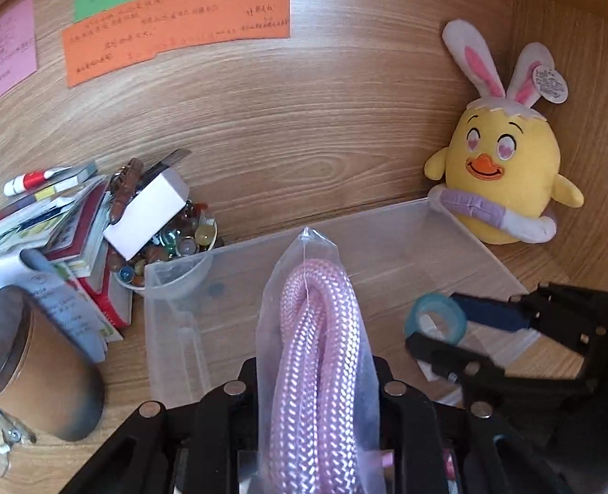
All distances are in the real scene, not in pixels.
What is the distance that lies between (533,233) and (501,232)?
0.040 m

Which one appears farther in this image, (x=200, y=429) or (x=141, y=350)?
(x=141, y=350)

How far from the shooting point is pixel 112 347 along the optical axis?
0.215 metres

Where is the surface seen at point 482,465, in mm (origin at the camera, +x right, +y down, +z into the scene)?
(41, 50, 41)

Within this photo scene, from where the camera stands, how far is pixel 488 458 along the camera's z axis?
0.137 ft

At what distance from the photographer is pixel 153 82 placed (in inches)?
7.70

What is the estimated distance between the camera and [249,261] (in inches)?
8.53

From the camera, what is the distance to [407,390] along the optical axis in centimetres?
7.3

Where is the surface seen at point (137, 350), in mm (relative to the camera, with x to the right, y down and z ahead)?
(-154, 92, 215)

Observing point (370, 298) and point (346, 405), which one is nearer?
point (346, 405)

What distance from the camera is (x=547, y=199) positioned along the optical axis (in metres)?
0.230

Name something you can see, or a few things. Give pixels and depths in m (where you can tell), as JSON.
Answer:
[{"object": "white box", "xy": [145, 219], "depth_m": 0.200}, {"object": "brown jar", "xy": [30, 362]}, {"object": "yellow chick plush", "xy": [506, 163], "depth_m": 0.235}, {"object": "clear plastic bin", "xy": [469, 242]}]

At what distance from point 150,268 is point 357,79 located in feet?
0.867

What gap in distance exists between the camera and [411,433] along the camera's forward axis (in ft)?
0.181

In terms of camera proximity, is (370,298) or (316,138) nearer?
(370,298)

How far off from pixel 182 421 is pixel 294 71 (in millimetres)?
278

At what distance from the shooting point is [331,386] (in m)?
0.070

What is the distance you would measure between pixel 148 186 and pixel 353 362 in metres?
0.195
